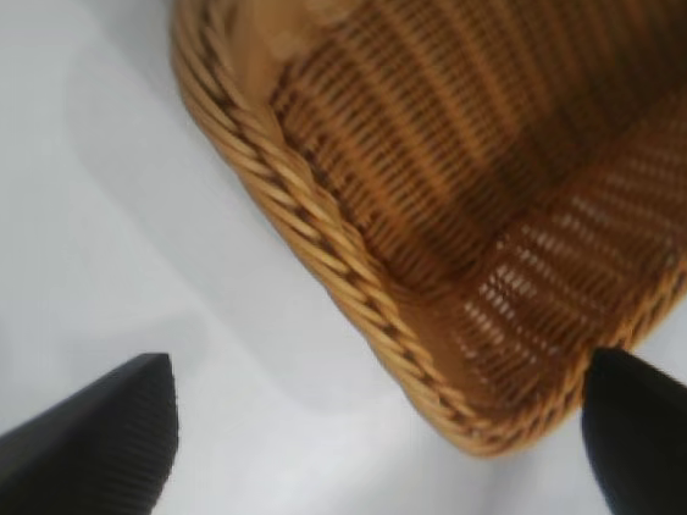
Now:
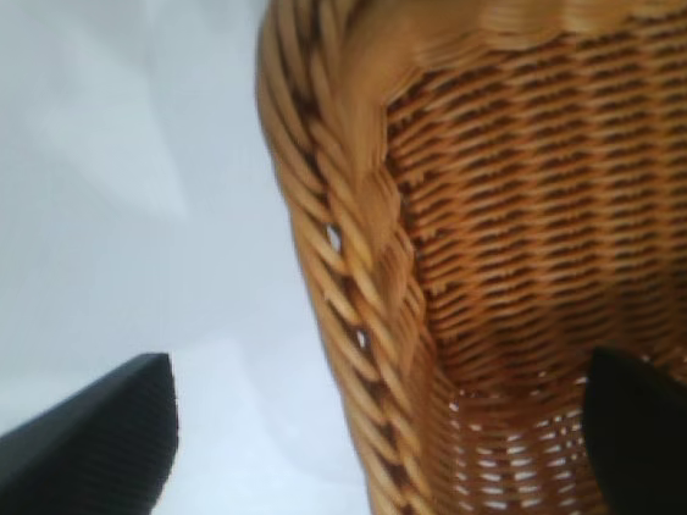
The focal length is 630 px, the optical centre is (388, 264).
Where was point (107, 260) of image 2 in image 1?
[102, 311]
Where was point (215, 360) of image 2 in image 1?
[220, 355]
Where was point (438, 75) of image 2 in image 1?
[294, 60]
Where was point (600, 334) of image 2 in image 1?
[496, 206]
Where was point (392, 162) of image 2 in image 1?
[290, 140]
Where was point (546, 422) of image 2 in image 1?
[485, 286]
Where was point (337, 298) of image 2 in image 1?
[300, 223]
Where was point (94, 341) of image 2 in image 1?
hidden
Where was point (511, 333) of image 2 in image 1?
[432, 232]
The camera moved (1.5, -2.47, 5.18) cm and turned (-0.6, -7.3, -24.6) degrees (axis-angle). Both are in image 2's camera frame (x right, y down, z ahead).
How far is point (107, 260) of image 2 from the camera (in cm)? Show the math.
In image 1: (102, 311)
Lens distortion: small
With the camera's turn undone = (102, 311) rotated by (0.6, 7.3, 24.6) degrees = (199, 201)
Disparity in x = 199 − 107 = 92 px
Pixels from centre = 199 − 388 = -189 px
Depth = (focal length × move right − pixels from centre × move ahead) ÷ disparity = (630 × 1.5 − (-189) × 5.18) ÷ 92 = (945 − (-979.02)) ÷ 92 = 1924.02 ÷ 92 = 20.9 cm
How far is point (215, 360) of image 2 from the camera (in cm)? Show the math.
In image 1: (220, 355)
Lens distortion: small
With the camera's turn undone = (220, 355) rotated by (0.6, 7.3, 24.6) degrees = (281, 287)
Disparity in y = 287 − 360 = -73 px
Pixels from centre = 287 − 264 = 23 px
Depth = (focal length × move down − pixels from centre × move ahead) ÷ disparity = (630 × (-2.47) − 23 × 5.18) ÷ (-73) = (-1556.1 − 119.14) ÷ (-73) = -1675.24 ÷ (-73) = 22.9 cm
